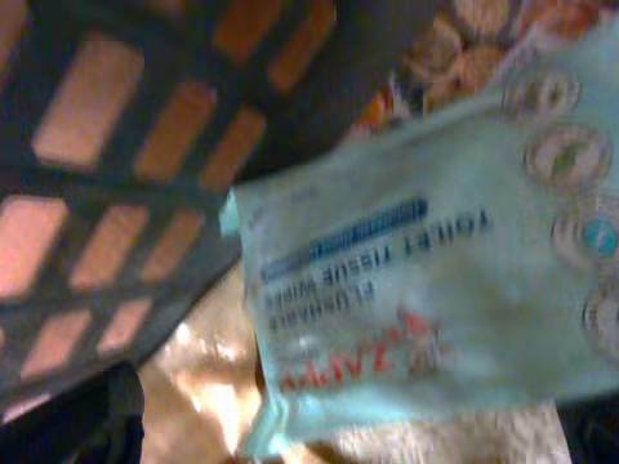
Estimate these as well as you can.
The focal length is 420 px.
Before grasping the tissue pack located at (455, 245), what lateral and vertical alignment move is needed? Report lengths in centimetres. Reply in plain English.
Adjust 2 cm right and 3 cm up.
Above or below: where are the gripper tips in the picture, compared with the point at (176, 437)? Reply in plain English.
The gripper tips appear above the point at (176, 437) in the picture.
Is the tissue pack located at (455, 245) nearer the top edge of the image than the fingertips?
Yes.
